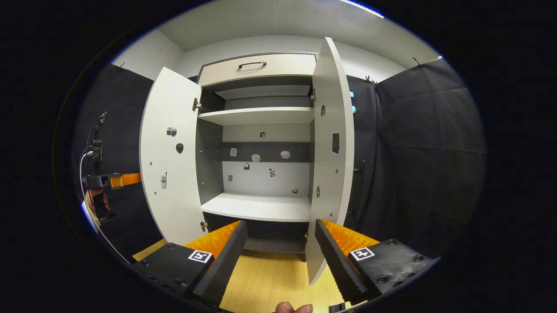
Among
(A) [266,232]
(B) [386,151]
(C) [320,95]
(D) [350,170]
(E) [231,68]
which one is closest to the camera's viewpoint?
(D) [350,170]

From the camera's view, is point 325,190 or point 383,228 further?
point 383,228

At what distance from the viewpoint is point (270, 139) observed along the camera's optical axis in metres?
0.711

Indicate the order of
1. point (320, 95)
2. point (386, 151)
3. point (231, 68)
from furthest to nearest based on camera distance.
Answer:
point (386, 151) > point (231, 68) > point (320, 95)

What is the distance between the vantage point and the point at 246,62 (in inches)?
16.03

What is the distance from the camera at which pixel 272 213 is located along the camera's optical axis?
501mm

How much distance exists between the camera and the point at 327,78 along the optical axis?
0.245 m

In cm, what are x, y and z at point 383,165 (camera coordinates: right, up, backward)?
(72.9, -4.7, -78.2)

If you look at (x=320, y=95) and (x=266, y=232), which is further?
(x=266, y=232)

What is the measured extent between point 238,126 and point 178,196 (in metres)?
0.503

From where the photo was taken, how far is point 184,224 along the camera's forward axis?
350mm

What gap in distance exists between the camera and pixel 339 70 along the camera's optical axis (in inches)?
7.07

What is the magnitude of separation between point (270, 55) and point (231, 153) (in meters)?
0.579

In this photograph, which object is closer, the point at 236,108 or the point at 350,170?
the point at 350,170

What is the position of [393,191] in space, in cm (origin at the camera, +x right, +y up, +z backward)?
(73.5, -22.7, -65.8)

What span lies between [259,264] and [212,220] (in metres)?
0.336

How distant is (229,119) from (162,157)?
0.353m

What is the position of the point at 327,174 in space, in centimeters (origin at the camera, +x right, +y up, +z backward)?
(10.4, -3.5, -28.8)

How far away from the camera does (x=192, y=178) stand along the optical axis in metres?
0.439

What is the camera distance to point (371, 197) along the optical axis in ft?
2.810

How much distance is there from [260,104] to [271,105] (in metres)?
0.059

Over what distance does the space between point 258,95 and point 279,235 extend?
80.6 cm

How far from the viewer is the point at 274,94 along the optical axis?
63.2cm
